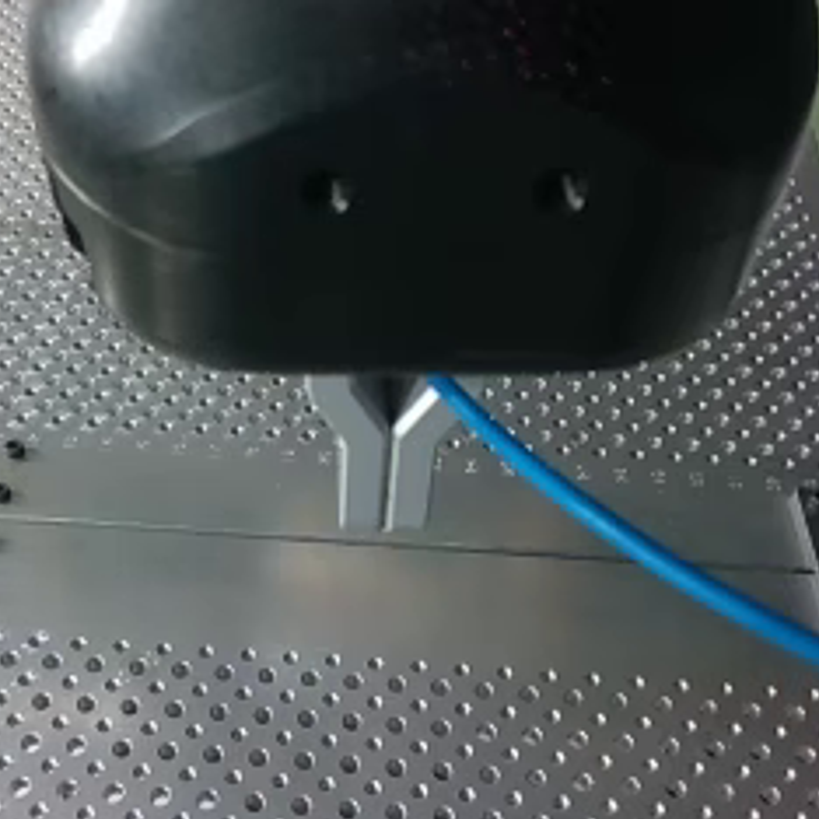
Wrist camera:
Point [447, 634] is 0.00 metres above the table.
